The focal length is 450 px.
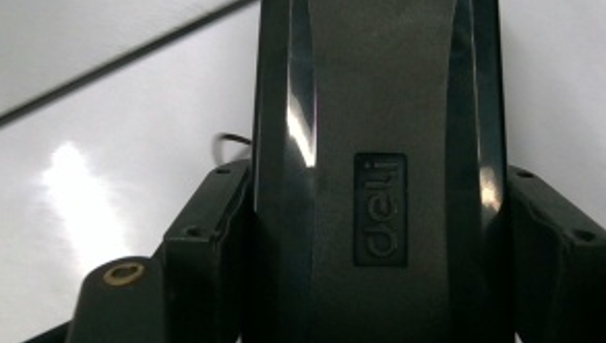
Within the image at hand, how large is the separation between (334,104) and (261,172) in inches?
0.66

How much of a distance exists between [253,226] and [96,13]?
0.298 feet

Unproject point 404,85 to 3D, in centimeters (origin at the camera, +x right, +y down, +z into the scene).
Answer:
(1.7, -1.5, 7.6)

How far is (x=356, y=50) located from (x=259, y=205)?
32 millimetres

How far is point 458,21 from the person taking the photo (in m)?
0.078

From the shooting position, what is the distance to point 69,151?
0.117 meters

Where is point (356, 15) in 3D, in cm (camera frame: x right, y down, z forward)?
(1.0, -2.8, 7.9)

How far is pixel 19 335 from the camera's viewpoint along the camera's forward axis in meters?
0.110

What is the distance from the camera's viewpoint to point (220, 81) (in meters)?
0.120

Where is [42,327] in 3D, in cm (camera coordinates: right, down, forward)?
(-6.2, 3.7, 11.0)

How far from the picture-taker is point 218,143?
0.384 feet

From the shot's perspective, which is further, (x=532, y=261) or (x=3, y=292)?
(x=3, y=292)

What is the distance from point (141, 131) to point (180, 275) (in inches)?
2.63

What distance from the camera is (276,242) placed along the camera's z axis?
72 mm

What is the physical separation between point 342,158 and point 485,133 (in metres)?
0.025

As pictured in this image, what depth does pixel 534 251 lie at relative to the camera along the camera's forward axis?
66mm

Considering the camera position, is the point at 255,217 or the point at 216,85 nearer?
the point at 255,217

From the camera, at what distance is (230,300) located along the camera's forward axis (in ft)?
0.219

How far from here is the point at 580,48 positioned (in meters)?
0.125

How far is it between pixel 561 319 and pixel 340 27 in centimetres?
5.7

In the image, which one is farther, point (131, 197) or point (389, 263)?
point (131, 197)
